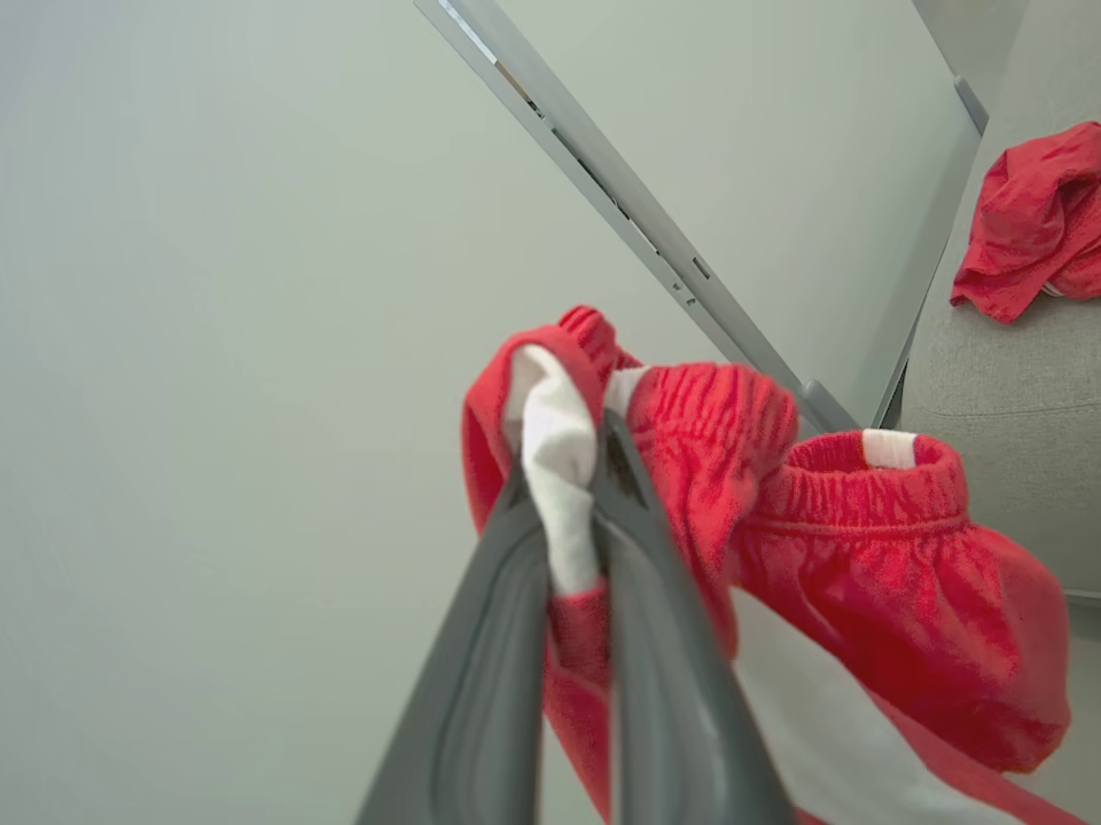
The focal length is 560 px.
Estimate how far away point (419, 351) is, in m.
0.522
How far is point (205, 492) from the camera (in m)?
0.423
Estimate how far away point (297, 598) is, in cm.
44.4
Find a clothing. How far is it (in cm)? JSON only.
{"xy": [1067, 198], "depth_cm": 41.0}
